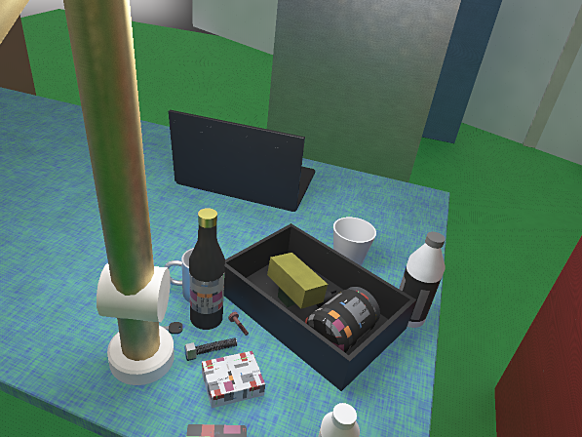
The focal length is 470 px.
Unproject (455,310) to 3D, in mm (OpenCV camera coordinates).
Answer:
(667, 375, 1978)

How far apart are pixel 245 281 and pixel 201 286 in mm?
93

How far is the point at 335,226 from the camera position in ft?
3.322

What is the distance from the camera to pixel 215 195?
1.202 meters

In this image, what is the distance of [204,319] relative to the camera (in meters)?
0.818

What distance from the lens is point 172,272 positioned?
945 millimetres

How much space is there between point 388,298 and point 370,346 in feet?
0.453

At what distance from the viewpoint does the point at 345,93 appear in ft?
6.571

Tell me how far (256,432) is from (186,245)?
0.457 meters

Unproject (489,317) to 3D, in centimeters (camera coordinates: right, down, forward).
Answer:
(79.8, 39.9, 196.9)

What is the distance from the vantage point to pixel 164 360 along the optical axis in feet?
2.389

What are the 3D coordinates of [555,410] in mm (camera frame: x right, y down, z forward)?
(628, 458, 1180)

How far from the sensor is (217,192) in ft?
3.954

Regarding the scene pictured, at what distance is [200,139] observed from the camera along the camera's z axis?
111.5 cm

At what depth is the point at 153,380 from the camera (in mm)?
727

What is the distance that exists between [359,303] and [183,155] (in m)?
0.600
